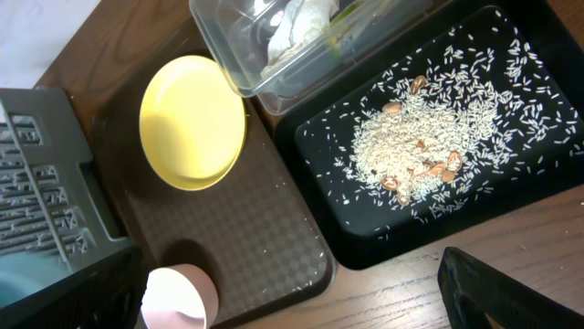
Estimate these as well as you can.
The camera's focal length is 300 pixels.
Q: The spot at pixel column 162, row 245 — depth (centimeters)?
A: 46.9 centimeters.
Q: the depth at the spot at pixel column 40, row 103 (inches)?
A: 19.7 inches.
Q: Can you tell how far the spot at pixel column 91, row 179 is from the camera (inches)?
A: 19.8 inches.
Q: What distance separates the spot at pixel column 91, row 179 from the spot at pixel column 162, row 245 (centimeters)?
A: 17.4 centimeters.
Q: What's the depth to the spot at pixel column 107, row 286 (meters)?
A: 0.076 meters.
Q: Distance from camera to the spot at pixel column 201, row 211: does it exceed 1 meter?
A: No.
